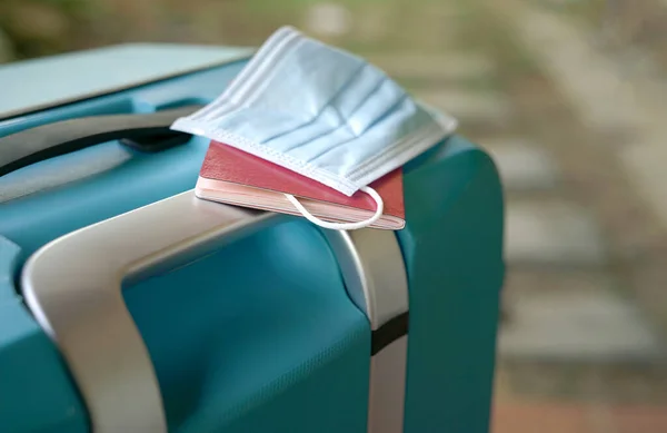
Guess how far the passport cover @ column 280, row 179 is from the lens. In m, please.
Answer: 0.603 m.
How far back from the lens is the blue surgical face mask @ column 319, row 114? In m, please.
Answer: 0.670 m.
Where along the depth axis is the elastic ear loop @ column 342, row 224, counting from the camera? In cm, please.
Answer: 58.6 cm.
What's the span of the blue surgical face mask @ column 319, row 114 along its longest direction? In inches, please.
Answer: 7.0 in.
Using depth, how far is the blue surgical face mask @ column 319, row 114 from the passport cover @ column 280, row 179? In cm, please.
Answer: 8.3 cm.
